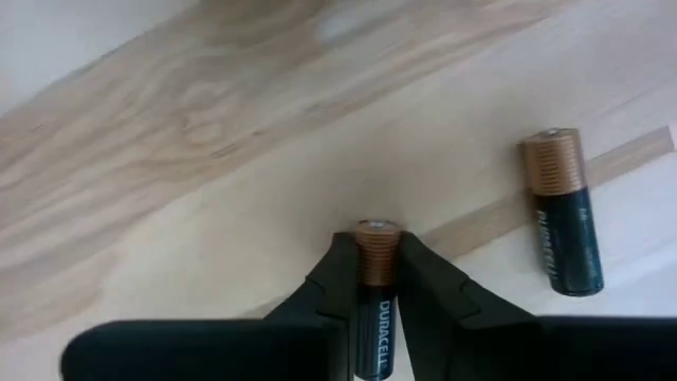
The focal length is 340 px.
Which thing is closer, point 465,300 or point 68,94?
point 465,300

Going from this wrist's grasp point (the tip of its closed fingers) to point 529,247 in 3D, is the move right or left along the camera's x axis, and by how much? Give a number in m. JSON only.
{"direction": "right", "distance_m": 0.040}

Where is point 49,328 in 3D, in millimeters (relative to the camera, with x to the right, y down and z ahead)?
(-92, 43, 107)

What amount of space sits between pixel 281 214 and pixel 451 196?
4.5cm

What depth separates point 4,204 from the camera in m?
0.10

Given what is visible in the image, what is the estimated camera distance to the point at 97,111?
8.8 centimetres

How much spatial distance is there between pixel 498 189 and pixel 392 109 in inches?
1.34

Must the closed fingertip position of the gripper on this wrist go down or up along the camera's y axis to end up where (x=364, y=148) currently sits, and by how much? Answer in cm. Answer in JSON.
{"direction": "up", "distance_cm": 3.0}

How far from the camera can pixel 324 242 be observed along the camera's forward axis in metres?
0.09

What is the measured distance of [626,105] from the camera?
0.264 ft

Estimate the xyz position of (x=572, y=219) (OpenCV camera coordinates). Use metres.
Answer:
(0.054, 0.006, 0.079)

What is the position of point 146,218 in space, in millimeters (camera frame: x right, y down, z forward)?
(-55, 7, 95)

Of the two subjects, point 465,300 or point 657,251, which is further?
point 657,251

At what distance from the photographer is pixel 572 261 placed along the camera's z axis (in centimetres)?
8.1

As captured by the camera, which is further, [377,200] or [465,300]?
[377,200]

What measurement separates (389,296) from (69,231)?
93mm

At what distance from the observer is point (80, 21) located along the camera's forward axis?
0.08 meters

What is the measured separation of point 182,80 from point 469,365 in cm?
8.6

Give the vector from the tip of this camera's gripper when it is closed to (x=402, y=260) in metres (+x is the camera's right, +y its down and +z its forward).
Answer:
(0.005, -0.003, -0.026)

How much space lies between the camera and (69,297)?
104 millimetres

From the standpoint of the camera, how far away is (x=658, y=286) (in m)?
0.09

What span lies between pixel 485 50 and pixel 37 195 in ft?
0.41

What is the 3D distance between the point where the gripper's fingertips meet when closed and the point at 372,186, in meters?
0.03

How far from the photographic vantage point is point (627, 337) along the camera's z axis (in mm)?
34

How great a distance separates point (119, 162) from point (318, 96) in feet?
0.19
